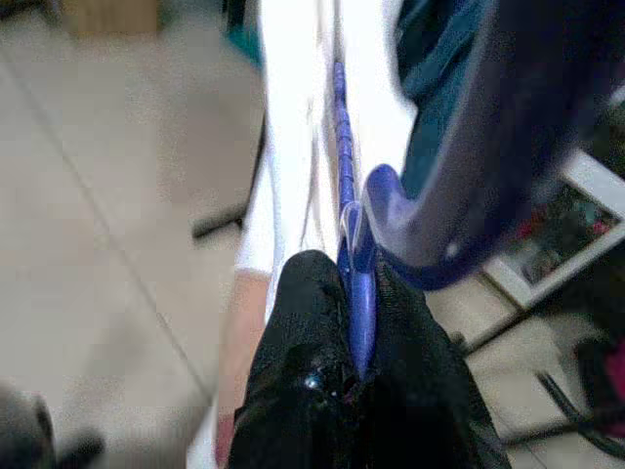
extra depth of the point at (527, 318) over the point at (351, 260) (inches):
24.6
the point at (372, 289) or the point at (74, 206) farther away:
point at (74, 206)
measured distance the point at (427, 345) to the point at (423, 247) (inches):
0.6
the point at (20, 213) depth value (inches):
35.4
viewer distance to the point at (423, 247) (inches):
2.5
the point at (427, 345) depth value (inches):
2.5
